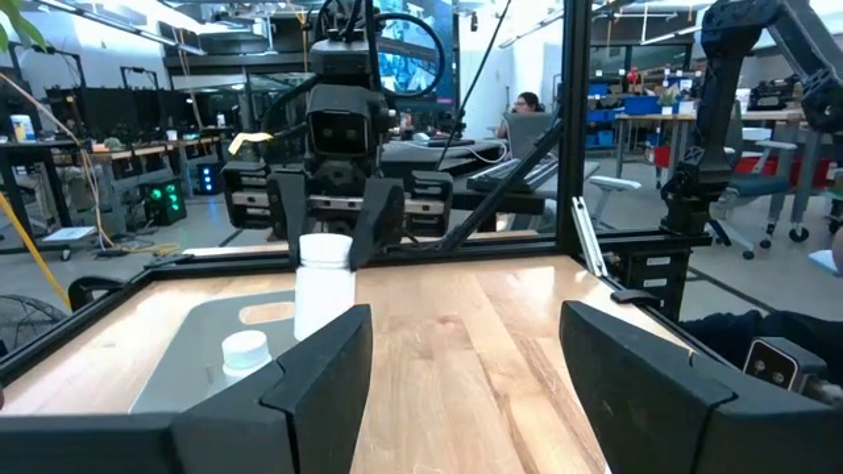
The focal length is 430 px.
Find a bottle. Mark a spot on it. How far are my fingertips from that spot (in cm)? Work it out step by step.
Where the fingertips would meet: pixel (464, 316), depth: about 11.0 cm
Bottle: pixel (326, 283), depth: about 27.9 cm
Ahead = object depth - fingertip depth = 27.9 - 11.0 = 16.9 cm
Right of the fingertips: about -7.5 cm
Down from the fingertips: about 0.8 cm
Total distance = sqrt(ahead^2 + right^2 + down^2) = sqrt(16.9^2 + (-7.5)^2 + 0.8^2) = 18.5 cm
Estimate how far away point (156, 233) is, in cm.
365.0
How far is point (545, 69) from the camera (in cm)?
406.4
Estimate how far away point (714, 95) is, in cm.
66.3
